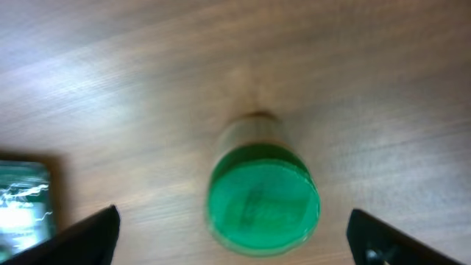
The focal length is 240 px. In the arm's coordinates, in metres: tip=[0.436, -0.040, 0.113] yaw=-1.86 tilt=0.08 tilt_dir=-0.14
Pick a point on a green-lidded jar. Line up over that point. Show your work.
Green-lidded jar: pixel (263, 205)
Spot straight below the gripper: (233, 181)
Error right in the picture ≈ 0.015 m
Error up in the picture ≈ -0.013 m
Picture right, in the arm's axes = (cos(yaw), sin(yaw)) = (cos(-1.86), sin(-1.86)) = (-0.285, -0.958)
Picture up, in the arm's axes = (-sin(yaw), cos(yaw)) = (0.958, -0.285)
Move = error right × picture right + error up × picture up = 0.015 × (-0.285, -0.958) + (-0.013) × (0.958, -0.285) = (-0.017, -0.011) m
Target = tip + move = (0.436, -0.040) + (-0.017, -0.011) = (0.419, -0.051) m
Length of the move = √((-0.017)² + (-0.011)²) = 0.02025 m
Lined up before moving (within 0.02 m)? 0.02025 ≥ 0.02, so no
